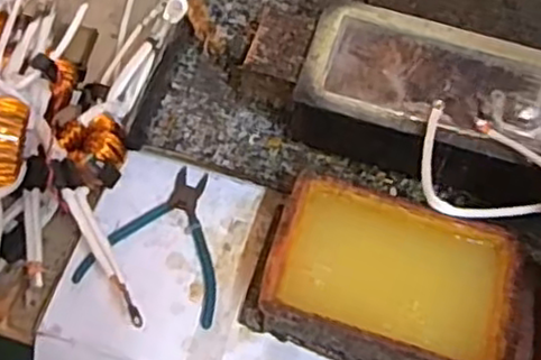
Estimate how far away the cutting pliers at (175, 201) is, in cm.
67.1
